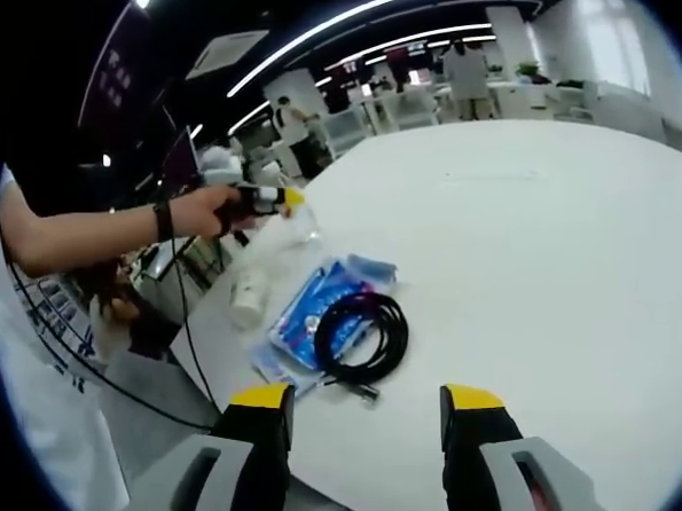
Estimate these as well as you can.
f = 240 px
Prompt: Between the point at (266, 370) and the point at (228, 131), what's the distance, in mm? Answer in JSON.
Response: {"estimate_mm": 5391}

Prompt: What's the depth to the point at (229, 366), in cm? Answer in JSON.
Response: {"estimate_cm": 32.7}

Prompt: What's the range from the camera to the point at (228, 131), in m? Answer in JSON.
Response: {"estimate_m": 4.263}

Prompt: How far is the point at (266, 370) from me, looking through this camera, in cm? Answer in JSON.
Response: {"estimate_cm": 26.7}

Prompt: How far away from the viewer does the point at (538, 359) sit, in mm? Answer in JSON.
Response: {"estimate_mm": 155}

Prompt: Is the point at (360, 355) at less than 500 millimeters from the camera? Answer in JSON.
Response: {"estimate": true}

